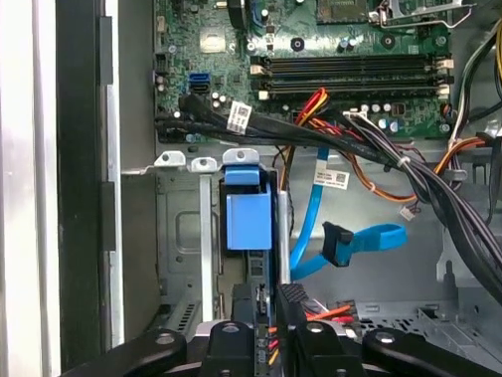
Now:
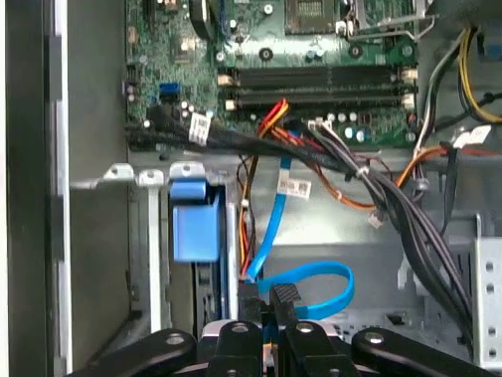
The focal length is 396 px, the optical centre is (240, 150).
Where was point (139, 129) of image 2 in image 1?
[171, 120]
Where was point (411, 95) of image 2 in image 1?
[447, 86]
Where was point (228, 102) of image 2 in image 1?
[261, 93]
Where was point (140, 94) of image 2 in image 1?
[169, 84]
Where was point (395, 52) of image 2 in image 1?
[428, 42]
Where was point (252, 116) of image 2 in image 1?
[285, 107]
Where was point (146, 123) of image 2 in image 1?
[176, 114]
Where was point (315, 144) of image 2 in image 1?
[354, 134]
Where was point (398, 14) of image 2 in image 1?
[431, 3]
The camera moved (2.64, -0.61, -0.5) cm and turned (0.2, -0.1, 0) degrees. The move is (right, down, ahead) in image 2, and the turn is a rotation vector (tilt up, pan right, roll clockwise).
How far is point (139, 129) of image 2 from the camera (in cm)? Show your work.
In image 1: (171, 120)
Lens distortion: small
With the camera's turn undone = (171, 120) rotated by (-0.2, 0.1, 0) degrees = (172, 121)
Shift in x = 172 − 139 = 33 px
Pixels from centre = 172 − 240 = -68 px
Depth = (focal length × move right − pixels from centre × move ahead) / shift = (396 × 2.64 − (-68) × (-0.5)) / 33 = (1045.44 − 34) / 33 = 1011.44 / 33 = 30.6 cm
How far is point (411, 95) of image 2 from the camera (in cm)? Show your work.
In image 1: (447, 86)
Lens distortion: small
With the camera's turn undone = (447, 86) rotated by (-0.2, 0.1, 0) degrees = (448, 87)
Shift in x = 448 − 411 = 37 px
Pixels from centre = 448 − 240 = 208 px
Depth = (focal length × move right − pixels from centre × move ahead) / shift = (396 × 2.64 − 208 × (-0.5)) / 37 = (1045.44 − (-104)) / 37 = 1149.44 / 37 = 31.1 cm
